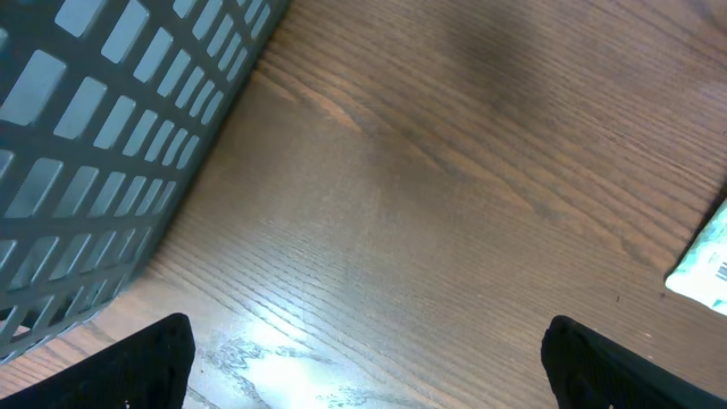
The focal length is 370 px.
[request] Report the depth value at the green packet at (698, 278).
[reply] 31.0 centimetres
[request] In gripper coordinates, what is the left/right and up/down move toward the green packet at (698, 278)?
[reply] Right 28.2 centimetres / down 12.0 centimetres
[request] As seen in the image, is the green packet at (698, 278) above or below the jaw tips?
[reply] Above
